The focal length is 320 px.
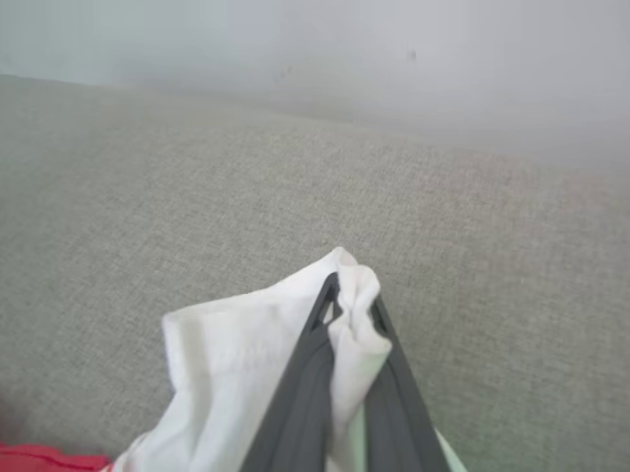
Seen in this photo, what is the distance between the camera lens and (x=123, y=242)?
0.179m

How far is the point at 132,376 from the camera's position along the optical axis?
0.143 m

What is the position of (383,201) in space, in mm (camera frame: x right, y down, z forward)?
(35, -18, 162)

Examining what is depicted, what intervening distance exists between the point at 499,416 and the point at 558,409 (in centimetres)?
2.2

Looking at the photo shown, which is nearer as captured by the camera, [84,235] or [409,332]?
[409,332]

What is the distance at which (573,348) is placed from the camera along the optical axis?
0.113 m

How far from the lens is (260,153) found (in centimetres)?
19.6

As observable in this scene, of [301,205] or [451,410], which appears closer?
[451,410]

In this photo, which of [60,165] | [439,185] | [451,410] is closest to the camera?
[451,410]

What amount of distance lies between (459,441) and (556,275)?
80mm

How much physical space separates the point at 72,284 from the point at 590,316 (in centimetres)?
23.9

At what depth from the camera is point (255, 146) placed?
200 mm

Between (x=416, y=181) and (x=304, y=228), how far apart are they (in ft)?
0.208

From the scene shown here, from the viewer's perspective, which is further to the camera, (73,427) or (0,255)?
(0,255)

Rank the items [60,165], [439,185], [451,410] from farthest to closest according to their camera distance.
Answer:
[60,165], [439,185], [451,410]

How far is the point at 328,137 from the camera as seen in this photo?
0.194 metres

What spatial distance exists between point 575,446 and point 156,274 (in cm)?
18.7

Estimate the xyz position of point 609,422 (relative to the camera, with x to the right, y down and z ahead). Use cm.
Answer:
(10.4, 6.7, 10.0)

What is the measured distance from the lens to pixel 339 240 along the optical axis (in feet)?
0.506

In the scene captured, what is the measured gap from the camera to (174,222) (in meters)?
0.179

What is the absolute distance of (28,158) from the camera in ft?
0.773

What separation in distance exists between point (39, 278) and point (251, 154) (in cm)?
12.8

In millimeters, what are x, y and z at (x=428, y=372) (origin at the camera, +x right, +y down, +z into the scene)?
(43, 53, 120)
